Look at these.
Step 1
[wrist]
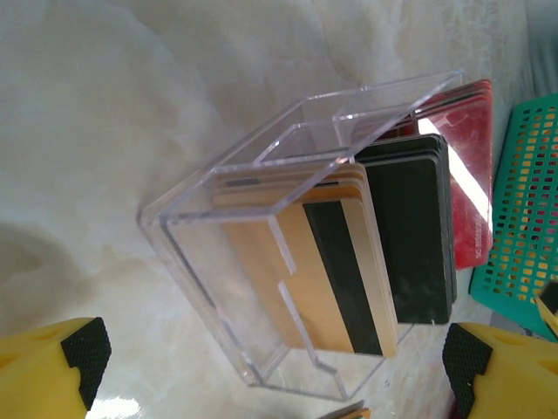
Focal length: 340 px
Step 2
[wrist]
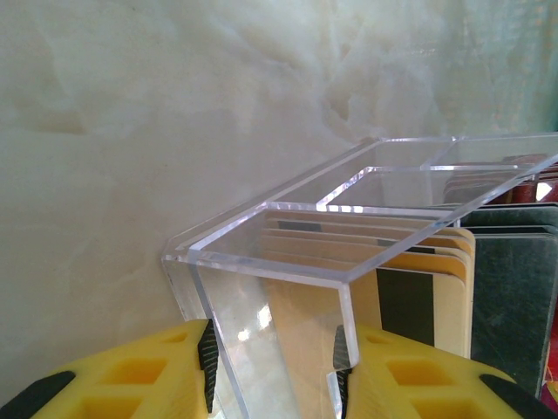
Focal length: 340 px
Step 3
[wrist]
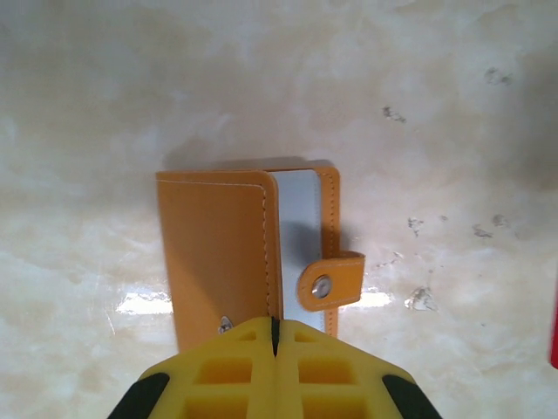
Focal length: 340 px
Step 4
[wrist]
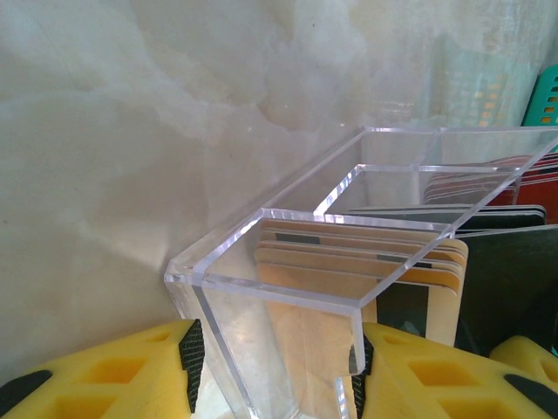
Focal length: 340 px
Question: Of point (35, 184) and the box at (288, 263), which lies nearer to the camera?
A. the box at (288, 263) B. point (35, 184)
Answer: B. point (35, 184)

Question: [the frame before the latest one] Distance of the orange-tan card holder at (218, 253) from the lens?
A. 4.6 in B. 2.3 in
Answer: A. 4.6 in

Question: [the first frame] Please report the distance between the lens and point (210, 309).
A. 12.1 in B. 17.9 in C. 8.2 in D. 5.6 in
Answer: D. 5.6 in

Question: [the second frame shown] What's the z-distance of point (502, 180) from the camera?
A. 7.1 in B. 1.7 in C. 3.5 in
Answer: C. 3.5 in

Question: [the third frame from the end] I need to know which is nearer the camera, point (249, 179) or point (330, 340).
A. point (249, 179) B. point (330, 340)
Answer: B. point (330, 340)

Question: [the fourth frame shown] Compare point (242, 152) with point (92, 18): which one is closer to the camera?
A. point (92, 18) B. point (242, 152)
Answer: A. point (92, 18)

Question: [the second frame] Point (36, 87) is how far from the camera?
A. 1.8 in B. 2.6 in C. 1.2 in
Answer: B. 2.6 in

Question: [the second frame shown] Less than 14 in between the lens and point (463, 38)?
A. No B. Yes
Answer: B. Yes

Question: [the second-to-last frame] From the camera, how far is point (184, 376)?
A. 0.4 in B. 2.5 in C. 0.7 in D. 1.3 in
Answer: B. 2.5 in

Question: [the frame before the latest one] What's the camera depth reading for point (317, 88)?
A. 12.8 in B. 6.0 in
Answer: B. 6.0 in

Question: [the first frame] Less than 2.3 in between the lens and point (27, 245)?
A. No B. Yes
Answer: A. No

